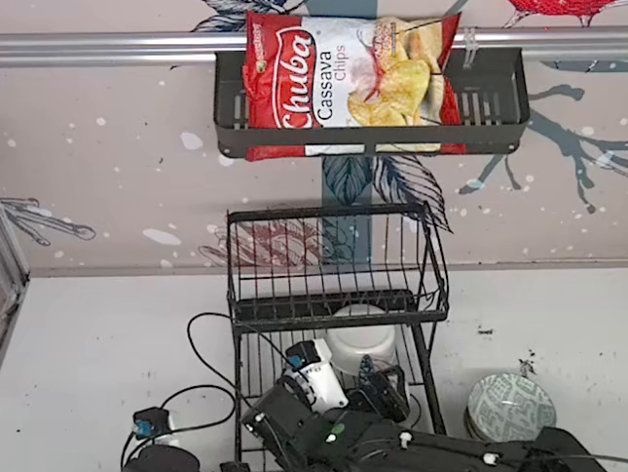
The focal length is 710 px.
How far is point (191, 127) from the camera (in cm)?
106.5
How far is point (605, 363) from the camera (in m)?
1.110
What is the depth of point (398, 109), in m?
0.890
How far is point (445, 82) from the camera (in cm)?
89.2
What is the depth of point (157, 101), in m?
1.026
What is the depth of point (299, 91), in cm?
89.7
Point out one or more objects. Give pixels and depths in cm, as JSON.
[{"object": "red cassava chips bag", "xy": [301, 72], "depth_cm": 89.3}]
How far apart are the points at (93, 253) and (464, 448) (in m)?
0.846
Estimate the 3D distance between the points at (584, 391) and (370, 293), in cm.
36.3
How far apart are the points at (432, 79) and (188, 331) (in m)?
0.441
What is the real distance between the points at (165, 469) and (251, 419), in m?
0.157
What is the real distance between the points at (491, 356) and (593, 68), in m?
0.443
